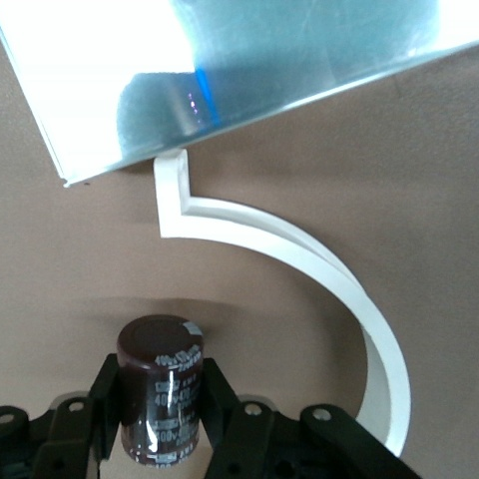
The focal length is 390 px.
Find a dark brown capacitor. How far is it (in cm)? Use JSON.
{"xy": [161, 384], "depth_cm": 12.4}
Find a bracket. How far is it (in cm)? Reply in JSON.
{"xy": [323, 275], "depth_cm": 12.4}
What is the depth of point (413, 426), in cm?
16.8
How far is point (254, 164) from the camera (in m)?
0.140
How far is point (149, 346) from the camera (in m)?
0.129
